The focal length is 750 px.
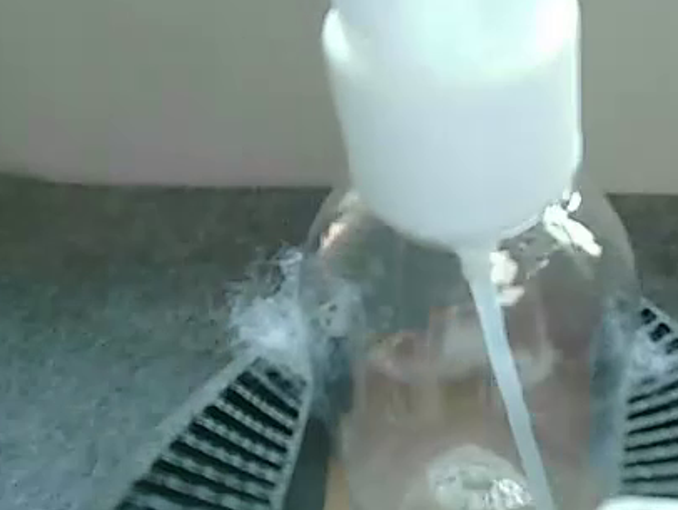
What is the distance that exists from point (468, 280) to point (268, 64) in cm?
35.3

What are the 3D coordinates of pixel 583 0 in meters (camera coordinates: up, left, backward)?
(0.123, -0.118, -0.350)

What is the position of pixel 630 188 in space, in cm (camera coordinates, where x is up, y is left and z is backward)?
(3.6, -16.0, -40.3)

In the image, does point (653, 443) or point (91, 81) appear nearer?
point (653, 443)

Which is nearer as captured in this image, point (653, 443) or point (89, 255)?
point (653, 443)

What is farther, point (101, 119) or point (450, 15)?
point (101, 119)

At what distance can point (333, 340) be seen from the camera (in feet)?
0.345

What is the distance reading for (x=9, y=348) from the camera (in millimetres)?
401

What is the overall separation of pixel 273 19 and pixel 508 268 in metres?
0.343

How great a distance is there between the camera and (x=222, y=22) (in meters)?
0.416

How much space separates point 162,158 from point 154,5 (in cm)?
10.2

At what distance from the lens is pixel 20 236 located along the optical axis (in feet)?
1.588

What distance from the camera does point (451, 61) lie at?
7.3cm

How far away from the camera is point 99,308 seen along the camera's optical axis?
0.414 m

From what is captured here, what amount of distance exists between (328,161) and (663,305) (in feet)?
0.686

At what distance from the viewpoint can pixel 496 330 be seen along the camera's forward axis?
0.311 feet

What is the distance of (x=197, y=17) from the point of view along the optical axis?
0.419 m
